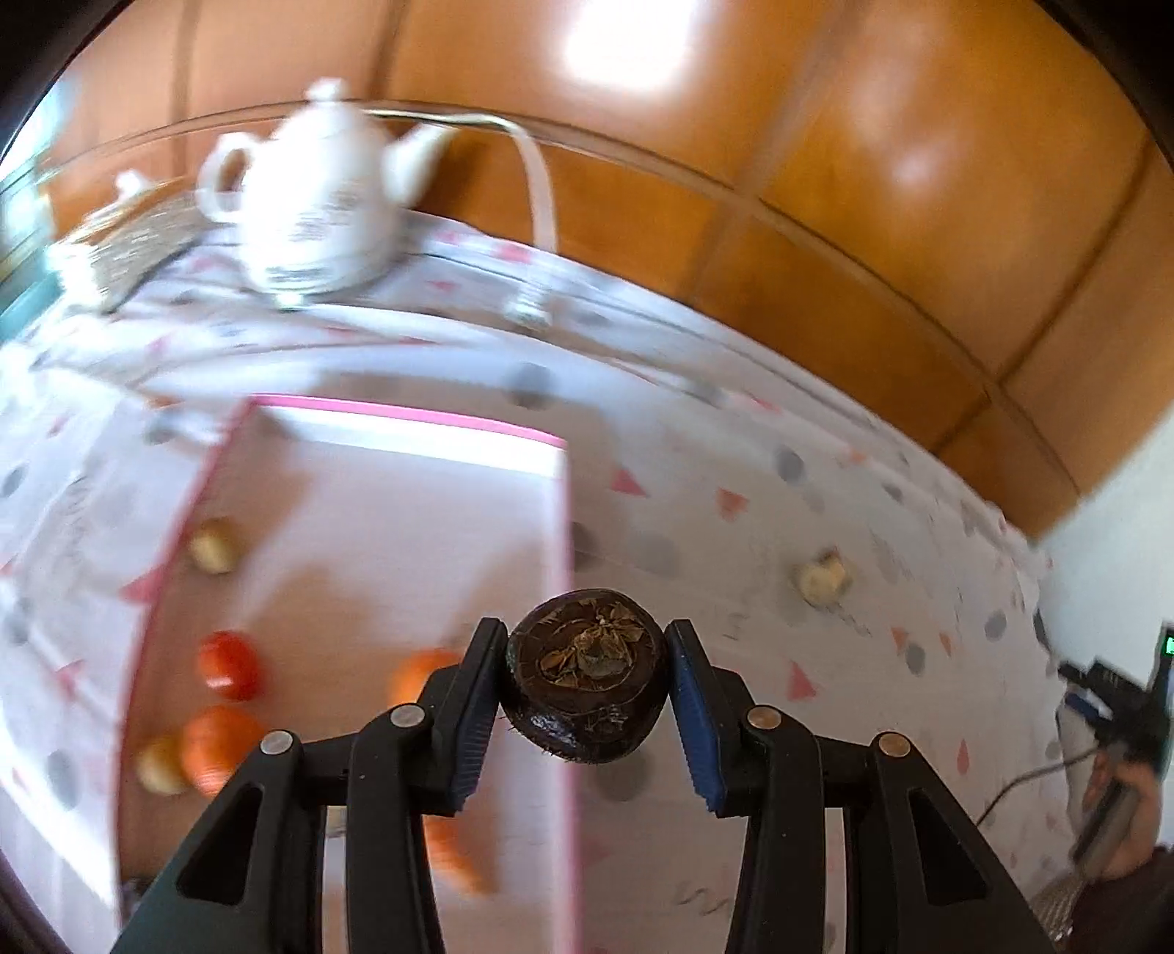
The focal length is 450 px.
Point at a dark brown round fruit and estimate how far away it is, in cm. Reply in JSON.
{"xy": [585, 680], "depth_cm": 9.5}
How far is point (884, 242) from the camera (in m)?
0.303
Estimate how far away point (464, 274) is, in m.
0.376
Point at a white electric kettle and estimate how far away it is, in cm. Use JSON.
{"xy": [328, 187], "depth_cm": 23.1}
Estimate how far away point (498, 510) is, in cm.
23.8
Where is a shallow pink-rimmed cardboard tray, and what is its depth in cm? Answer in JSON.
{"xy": [393, 528], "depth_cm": 21.4}
